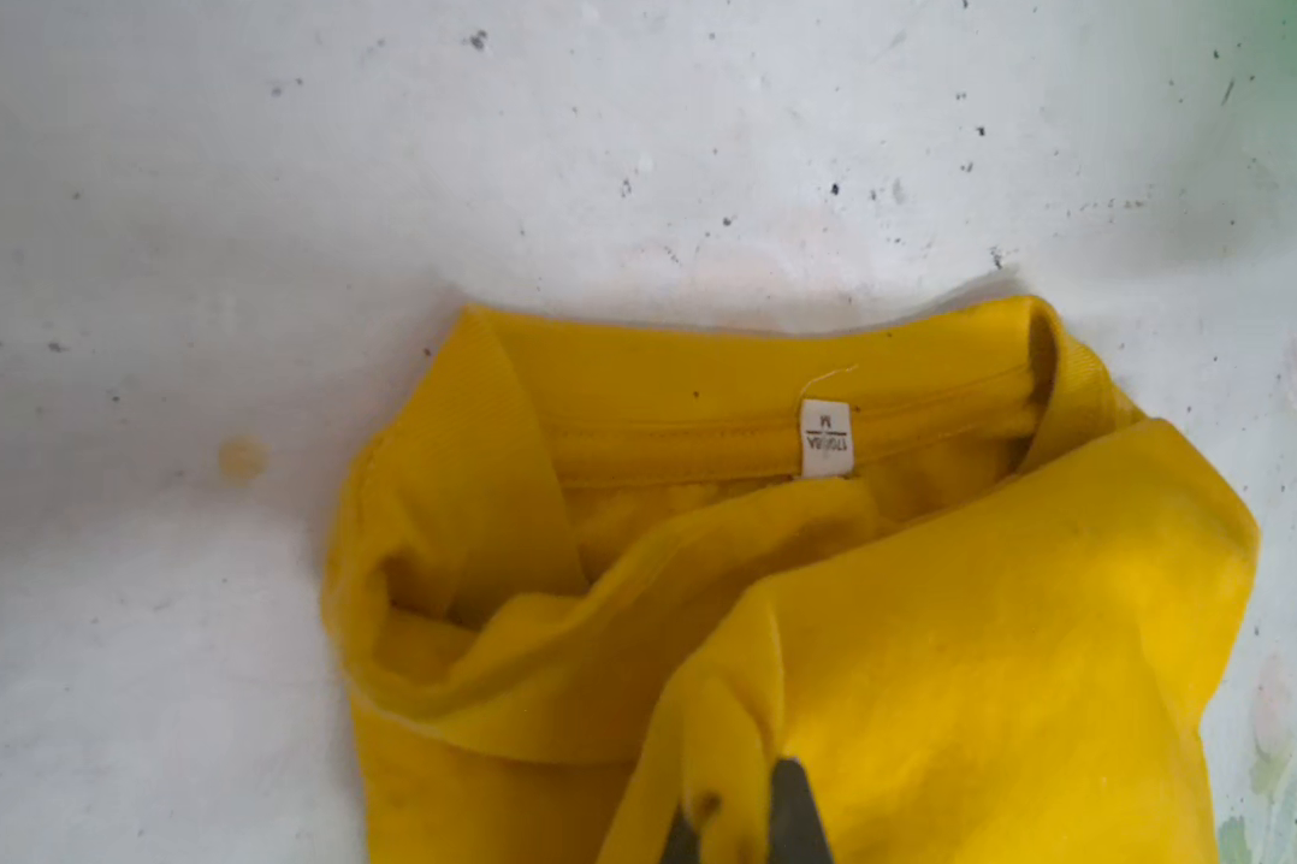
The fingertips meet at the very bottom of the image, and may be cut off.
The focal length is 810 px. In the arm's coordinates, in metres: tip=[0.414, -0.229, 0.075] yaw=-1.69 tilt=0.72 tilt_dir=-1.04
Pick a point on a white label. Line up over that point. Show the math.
White label: pixel (827, 425)
Going straight down, the gripper lands at: (602, 700)
Offset right in the image: about 0.061 m
Offset up in the image: about 0.034 m
Image right, in the arm's axes = (cos(yaw), sin(yaw)) = (cos(-1.69), sin(-1.69)) = (-0.119, -0.993)
Image up, in the arm's axes = (-sin(yaw), cos(yaw)) = (0.993, -0.119)
Move = offset right * image right + offset up * image up = 0.061 * (-0.119, -0.993) + 0.034 * (0.993, -0.119) = (0.027, -0.065) m
Target = tip + move = (0.414, -0.229) + (0.027, -0.065) = (0.441, -0.294) m
Distance to move = sqrt(0.027^2 + (-0.065)^2) = 0.070 m
Lined up before the move (within 0.02 m)? 0.070 >= 0.02, so no
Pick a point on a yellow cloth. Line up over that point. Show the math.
Yellow cloth: pixel (619, 615)
Going straight down, the gripper lands at: (602, 700)
Offset right in the image: about 0.004 m
Offset up in the image: about 0.013 m
Image right, in the arm's axes = (cos(yaw), sin(yaw)) = (cos(-1.69), sin(-1.69)) = (-0.119, -0.993)
Image up, in the arm's axes = (-sin(yaw), cos(yaw)) = (0.993, -0.119)
Move = offset right * image right + offset up * image up = 0.004 * (-0.119, -0.993) + 0.013 * (0.993, -0.119) = (0.012, -0.006) m
Target = tip + move = (0.414, -0.229) + (0.012, -0.006) = (0.426, -0.235) m
Distance to move = sqrt(0.012^2 + (-0.006)^2) = 0.013 m
Lined up before the move (within 0.02 m)? 0.013 < 0.02, so yes
